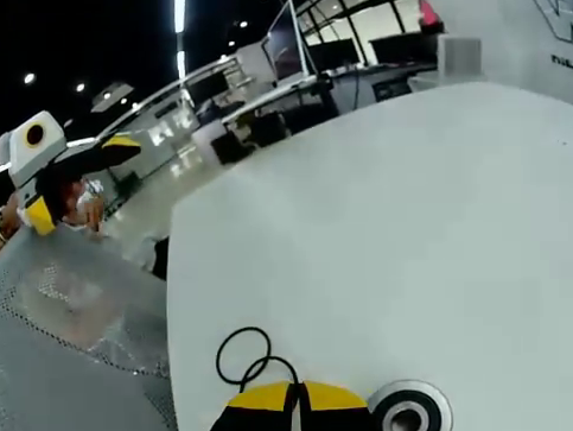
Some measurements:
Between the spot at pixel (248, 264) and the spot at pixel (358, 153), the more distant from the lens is the spot at pixel (358, 153).
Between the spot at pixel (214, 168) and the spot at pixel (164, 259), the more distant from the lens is the spot at pixel (214, 168).
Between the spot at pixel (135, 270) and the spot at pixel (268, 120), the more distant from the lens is the spot at pixel (268, 120).
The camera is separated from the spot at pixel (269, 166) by 440 millimeters.
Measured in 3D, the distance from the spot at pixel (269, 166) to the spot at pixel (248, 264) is 248 millimeters.
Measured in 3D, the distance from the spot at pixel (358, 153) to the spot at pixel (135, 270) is 337 millimeters.
